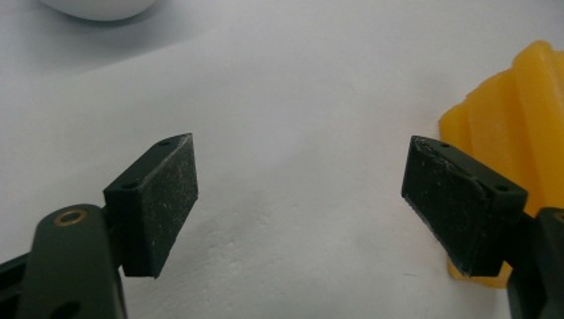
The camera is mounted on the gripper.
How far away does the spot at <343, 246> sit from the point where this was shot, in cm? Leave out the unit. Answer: 14.6
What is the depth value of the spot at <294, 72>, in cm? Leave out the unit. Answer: 19.3
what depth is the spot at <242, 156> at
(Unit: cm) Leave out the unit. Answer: 15.8
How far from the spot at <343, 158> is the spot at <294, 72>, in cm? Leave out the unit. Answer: 6.8
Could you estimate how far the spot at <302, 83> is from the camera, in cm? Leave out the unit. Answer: 19.0
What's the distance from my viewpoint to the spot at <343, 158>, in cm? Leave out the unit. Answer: 16.9
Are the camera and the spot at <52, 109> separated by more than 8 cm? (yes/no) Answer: yes
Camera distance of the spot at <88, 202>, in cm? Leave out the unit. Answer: 13.3
